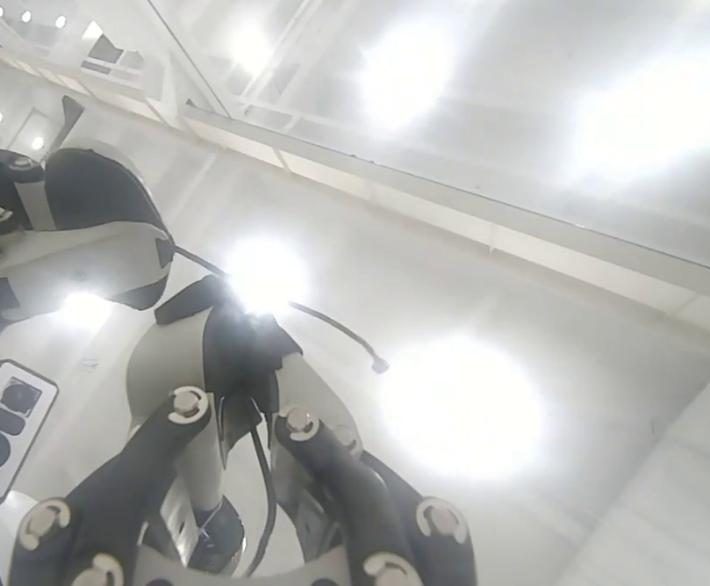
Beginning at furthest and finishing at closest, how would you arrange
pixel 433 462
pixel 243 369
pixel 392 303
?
pixel 392 303 > pixel 433 462 > pixel 243 369

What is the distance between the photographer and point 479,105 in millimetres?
3191

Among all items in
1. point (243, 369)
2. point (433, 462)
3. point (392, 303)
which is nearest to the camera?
point (243, 369)

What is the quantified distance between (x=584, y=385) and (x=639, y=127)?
1308 mm

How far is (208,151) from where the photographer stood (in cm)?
385.6

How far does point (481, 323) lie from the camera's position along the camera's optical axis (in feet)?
8.88

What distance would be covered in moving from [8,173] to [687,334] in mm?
2784

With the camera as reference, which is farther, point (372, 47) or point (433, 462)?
point (372, 47)

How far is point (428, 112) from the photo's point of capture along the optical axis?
3.24 m

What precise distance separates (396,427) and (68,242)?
248.1 centimetres

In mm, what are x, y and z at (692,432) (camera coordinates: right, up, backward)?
(1309, -590, -1982)

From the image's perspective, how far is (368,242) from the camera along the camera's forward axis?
319.7 cm

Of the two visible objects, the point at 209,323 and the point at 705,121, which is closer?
the point at 209,323

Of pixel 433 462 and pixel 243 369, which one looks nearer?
pixel 243 369

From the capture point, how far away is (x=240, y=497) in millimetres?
2289

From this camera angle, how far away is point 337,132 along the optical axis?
10.609ft

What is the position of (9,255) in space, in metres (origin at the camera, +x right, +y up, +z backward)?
(-0.111, 0.013, -0.104)

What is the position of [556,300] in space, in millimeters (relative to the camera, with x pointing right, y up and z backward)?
(1099, -71, -2678)

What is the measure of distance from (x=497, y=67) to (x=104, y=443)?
4.28 metres

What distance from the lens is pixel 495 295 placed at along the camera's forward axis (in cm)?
278.7

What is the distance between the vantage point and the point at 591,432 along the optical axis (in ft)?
7.52

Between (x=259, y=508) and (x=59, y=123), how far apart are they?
590.0 cm

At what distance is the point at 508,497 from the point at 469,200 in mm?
1592
